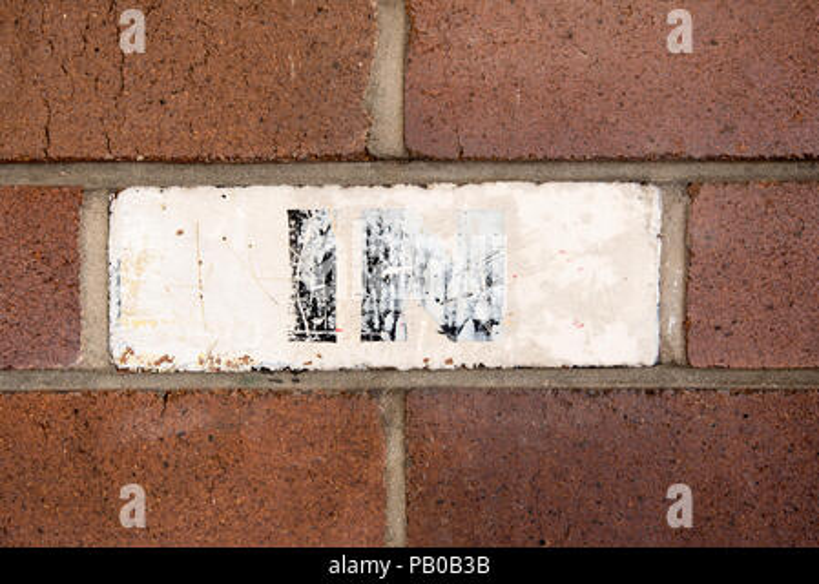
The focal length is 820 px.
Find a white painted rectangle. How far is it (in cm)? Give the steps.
Pixel: (383, 276)
Edge pixels: (110, 276), (657, 276)
Apparent size = 657 − 110 = 547 px
True size ≈ 22.8 cm
Distance from the camera = focal length × true size ÷ apparent size = 820 × 22.8 ÷ 547 = 34.2 cm
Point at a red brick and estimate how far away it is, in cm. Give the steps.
Pixel: (754, 276)
Edge pixels: (750, 365), (757, 185)
Apparent size = √((757 − 750)² + (365 − 185)²) = 180 px
True size ≈ 7.5 cm
Distance from the camera = focal length × true size ÷ apparent size = 820 × 7.5 ÷ 180 = 34.2 cm
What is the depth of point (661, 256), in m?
0.338
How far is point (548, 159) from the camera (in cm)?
33.6
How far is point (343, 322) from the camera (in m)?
0.340
